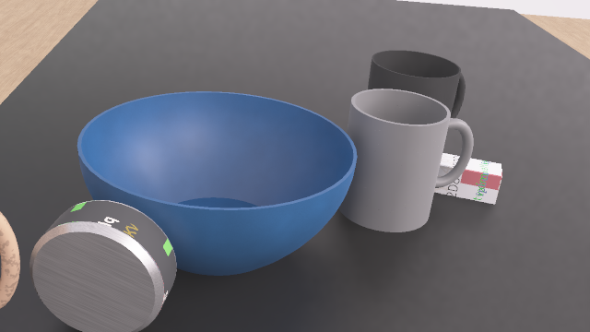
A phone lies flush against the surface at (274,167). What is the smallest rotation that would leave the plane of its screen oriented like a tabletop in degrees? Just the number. 55
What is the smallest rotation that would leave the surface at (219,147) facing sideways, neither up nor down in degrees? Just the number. 32
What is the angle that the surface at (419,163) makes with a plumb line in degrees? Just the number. 0
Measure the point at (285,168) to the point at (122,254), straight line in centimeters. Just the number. 22.5
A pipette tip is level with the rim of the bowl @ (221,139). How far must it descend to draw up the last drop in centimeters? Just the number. 8.3
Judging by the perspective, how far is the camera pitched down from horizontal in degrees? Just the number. 26
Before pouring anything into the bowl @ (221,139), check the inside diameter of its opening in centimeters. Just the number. 20.4
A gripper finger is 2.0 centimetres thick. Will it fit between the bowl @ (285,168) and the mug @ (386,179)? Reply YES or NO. NO.
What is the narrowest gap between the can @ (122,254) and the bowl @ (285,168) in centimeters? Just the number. 0.3
